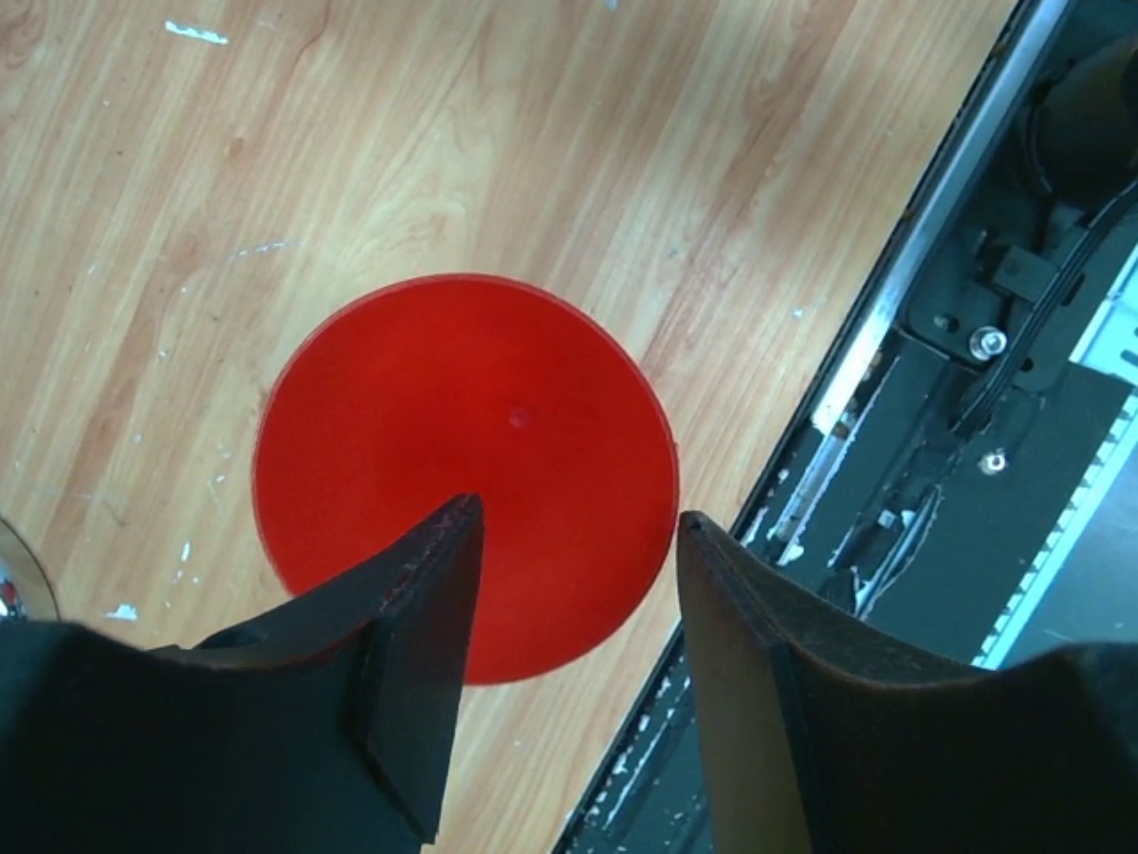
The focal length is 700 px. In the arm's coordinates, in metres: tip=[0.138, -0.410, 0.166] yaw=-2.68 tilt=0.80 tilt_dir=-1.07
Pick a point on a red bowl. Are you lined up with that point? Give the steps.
Red bowl: pixel (445, 386)
Going straight down, the gripper lands at: (576, 519)
Offset right in the picture ≈ -0.025 m
Offset up in the picture ≈ 0.028 m
Picture right, in the arm's axes = (cos(yaw), sin(yaw)) = (cos(-2.68), sin(-2.68)) = (-0.895, -0.445)
Picture up, in the arm's axes = (-sin(yaw), cos(yaw)) = (0.445, -0.895)
Move = offset right · picture right + offset up · picture up = -0.025 · (-0.895, -0.445) + 0.028 · (0.445, -0.895) = (0.035, -0.014) m
Target = tip + move = (0.138, -0.410) + (0.035, -0.014) = (0.173, -0.424) m
Length of the move = √(0.035² + (-0.014)²) = 0.038 m
Lined up (within 0.02 m)? 0.038 ≥ 0.02, so no
